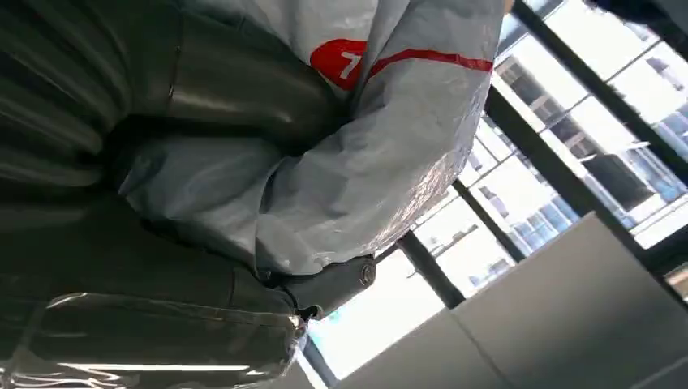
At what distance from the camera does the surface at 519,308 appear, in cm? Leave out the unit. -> 221.0
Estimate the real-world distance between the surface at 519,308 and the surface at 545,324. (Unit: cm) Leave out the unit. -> 17.4
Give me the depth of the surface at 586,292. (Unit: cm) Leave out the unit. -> 217.2
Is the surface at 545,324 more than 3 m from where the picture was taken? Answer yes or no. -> no
